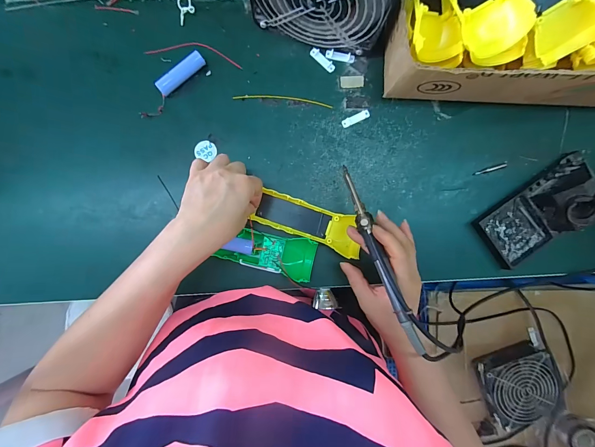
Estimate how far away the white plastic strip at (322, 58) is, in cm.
38.1
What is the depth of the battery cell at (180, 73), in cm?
36.6
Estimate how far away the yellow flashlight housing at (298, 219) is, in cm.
37.1
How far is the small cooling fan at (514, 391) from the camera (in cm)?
54.1
